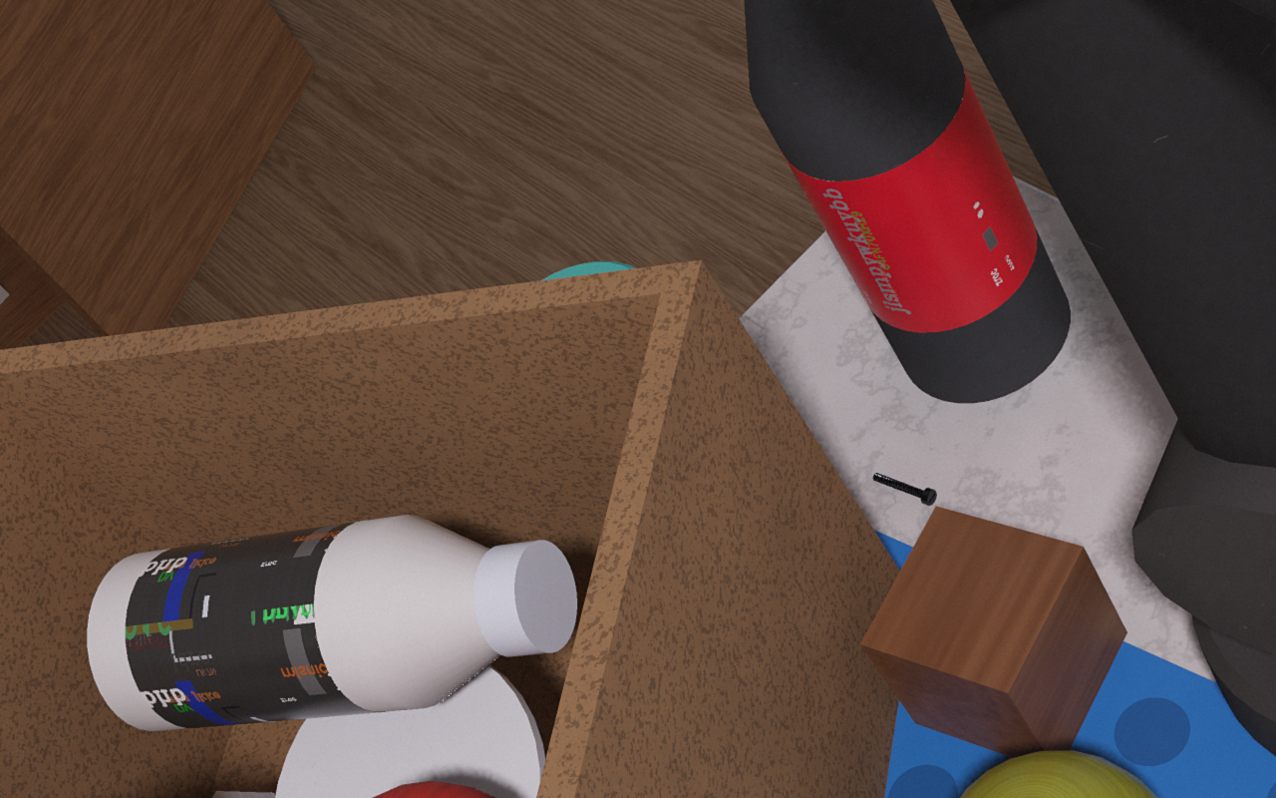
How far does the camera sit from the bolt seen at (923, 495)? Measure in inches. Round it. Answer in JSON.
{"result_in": 27}
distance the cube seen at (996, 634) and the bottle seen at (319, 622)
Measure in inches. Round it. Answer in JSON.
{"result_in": 7}
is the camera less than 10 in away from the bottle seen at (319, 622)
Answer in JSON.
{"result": false}
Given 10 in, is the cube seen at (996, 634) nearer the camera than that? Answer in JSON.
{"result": false}
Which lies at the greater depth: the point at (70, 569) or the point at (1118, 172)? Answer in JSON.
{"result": "point at (70, 569)"}
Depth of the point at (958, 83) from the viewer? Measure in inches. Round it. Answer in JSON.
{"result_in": 25}
